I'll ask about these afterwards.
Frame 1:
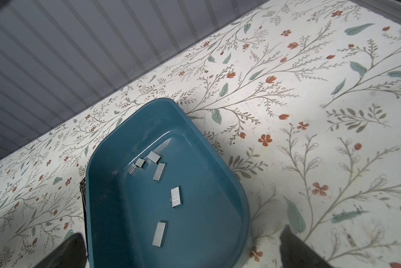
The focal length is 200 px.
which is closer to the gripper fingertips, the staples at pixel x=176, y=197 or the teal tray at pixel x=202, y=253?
teal tray
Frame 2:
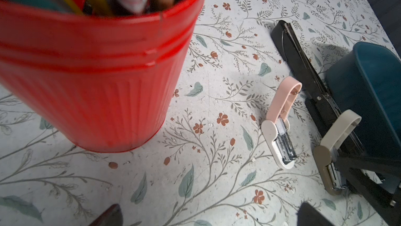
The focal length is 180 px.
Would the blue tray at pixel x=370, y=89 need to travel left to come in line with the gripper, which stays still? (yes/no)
yes
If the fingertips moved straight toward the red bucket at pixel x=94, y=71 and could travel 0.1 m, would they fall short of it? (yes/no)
no
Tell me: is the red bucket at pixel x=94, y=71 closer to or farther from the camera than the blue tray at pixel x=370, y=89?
closer
